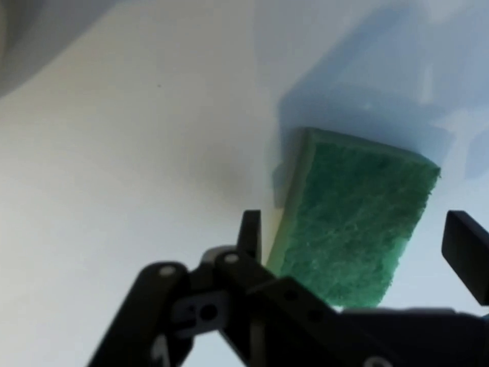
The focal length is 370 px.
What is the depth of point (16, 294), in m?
0.177
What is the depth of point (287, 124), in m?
0.166
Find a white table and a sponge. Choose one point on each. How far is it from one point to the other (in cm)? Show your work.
White table: at (105, 204), depth ≈ 16.6 cm
Sponge: at (355, 214), depth ≈ 17.1 cm
Offset in the image plane ≈ 11.2 cm
Depth offset = 17.1 − 16.6 = 0.5 cm
Straight-line distance = √(offset in the image plane² + depth offset²) = √(11.2² + 0.5²) = 11.2 cm
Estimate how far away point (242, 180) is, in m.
0.173
